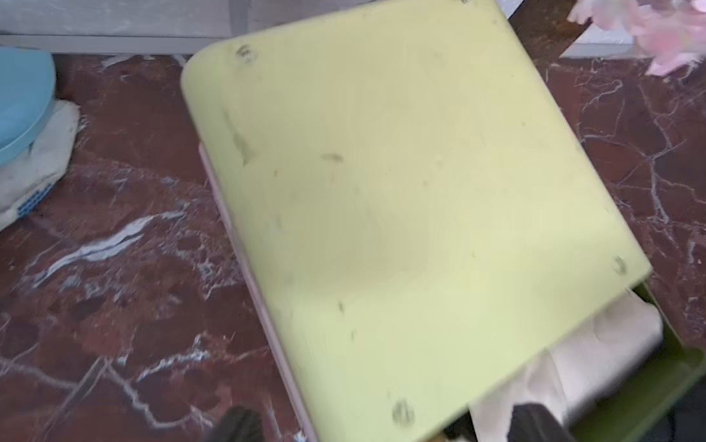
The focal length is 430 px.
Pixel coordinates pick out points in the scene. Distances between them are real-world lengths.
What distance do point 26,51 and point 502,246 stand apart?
1.520 feet

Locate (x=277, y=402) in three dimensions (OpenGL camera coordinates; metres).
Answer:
(-0.062, -0.141, -0.386)

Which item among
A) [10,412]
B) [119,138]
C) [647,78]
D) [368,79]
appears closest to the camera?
[368,79]

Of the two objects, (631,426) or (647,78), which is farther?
(647,78)

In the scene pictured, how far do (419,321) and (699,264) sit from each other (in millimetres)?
498

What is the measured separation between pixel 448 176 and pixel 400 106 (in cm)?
4.2

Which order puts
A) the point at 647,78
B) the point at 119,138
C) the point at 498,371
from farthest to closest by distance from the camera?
the point at 647,78
the point at 119,138
the point at 498,371

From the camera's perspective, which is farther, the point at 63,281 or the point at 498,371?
the point at 63,281

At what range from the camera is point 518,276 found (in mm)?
210

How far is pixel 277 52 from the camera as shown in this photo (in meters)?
0.213

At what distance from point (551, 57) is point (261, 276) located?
282 mm

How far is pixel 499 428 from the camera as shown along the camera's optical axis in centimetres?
19.9

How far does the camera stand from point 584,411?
8.85 inches

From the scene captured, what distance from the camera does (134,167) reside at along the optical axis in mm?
422

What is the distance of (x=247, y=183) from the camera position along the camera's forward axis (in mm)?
200

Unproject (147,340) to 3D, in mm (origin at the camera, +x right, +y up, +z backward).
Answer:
(-168, -91, -383)

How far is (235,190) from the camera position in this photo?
7.95 inches

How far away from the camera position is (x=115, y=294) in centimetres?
38.9

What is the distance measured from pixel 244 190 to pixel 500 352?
5.31 inches

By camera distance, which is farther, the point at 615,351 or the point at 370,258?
the point at 615,351

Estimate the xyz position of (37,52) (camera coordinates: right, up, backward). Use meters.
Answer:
(-0.296, 0.151, -0.422)

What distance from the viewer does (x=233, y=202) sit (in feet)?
0.666

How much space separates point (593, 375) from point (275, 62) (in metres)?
0.224
